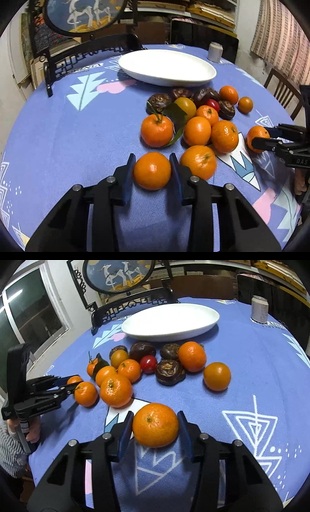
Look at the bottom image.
How wide should I open the fingers to get around the small red tomato at (x=148, y=364)? Answer: Side to side, the width of the small red tomato at (x=148, y=364) is about 2.6 cm.
Which object, the small red tomato at (x=148, y=364) or the lone orange fruit at (x=216, y=376), has more distance to the camera? Answer: Between the small red tomato at (x=148, y=364) and the lone orange fruit at (x=216, y=376), the greater distance from the camera belongs to the small red tomato.
If you measured straight from the larger orange mandarin at (x=155, y=425) to the small red tomato at (x=148, y=364) with a ruler, what would you get? Answer: Going straight from the larger orange mandarin at (x=155, y=425) to the small red tomato at (x=148, y=364) covers 10.3 cm.
From the camera's point of view, which is nearer: the dark carved wooden stand at (x=137, y=301) or the larger orange mandarin at (x=155, y=425)? Answer: Measured from the camera, the closer of the dark carved wooden stand at (x=137, y=301) and the larger orange mandarin at (x=155, y=425) is the larger orange mandarin.
Kindly provide the distance between the dark carved wooden stand at (x=137, y=301) and the lone orange fruit at (x=216, y=376). Answer: The actual distance between the dark carved wooden stand at (x=137, y=301) and the lone orange fruit at (x=216, y=376) is close to 48.2 cm.
